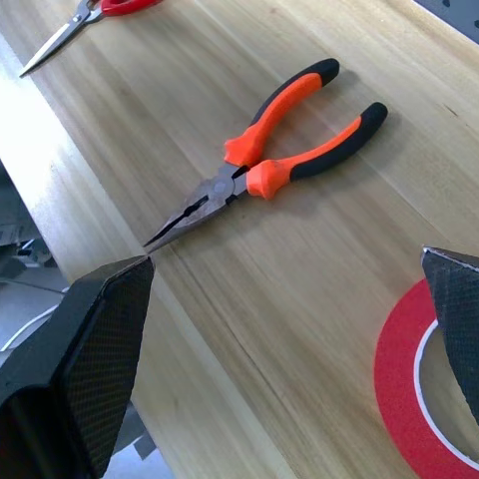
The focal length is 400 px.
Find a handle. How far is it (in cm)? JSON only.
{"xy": [268, 177], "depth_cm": 22.3}
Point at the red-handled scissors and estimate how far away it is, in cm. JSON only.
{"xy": [86, 17], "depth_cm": 31.0}
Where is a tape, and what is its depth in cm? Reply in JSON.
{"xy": [432, 456], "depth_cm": 17.2}
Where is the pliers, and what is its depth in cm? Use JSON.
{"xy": [243, 174], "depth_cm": 23.0}
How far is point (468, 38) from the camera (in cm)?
23.6
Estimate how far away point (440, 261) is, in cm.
9.5
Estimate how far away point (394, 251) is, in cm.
20.8
